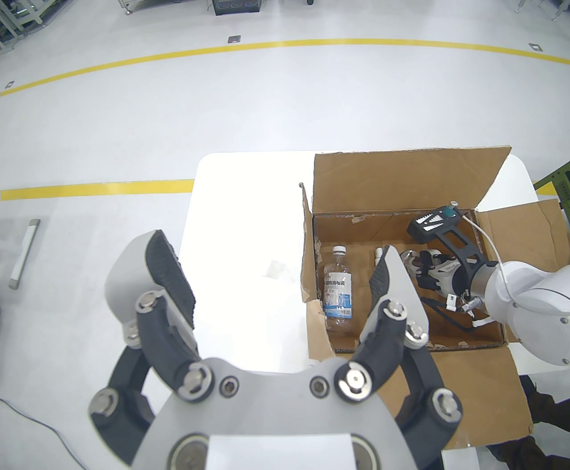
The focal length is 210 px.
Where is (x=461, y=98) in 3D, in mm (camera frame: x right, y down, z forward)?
(1340, -1011, 1435)

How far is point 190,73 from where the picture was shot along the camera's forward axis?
1732mm

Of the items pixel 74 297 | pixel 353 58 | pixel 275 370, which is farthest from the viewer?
pixel 353 58

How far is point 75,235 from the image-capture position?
1317 mm

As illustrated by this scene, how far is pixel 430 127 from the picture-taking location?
1.37 m

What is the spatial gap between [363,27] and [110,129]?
233.9 cm

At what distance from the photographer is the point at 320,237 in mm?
494

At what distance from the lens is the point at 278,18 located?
74.91 inches

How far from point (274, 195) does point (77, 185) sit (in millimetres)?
1680

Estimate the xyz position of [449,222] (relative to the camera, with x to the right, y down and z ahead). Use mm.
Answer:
(258, -22, 310)

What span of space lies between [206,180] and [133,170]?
3.843 ft

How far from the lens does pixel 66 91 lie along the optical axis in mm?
1832

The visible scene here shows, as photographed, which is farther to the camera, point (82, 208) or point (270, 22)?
point (270, 22)

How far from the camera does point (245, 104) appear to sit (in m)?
1.56

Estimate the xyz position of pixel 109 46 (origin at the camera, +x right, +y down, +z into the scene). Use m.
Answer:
(-1.773, -2.006, 2.018)

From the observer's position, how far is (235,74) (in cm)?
167.9

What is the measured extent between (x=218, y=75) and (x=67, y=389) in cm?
234.0

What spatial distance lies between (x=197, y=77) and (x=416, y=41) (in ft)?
6.21

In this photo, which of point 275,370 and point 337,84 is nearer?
point 275,370

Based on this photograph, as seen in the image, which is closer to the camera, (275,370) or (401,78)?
(275,370)

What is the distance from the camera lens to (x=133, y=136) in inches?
60.92

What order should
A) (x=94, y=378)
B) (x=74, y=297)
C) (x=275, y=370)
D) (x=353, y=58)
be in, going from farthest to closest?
(x=353, y=58) → (x=74, y=297) → (x=94, y=378) → (x=275, y=370)

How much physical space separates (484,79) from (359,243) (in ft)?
6.98
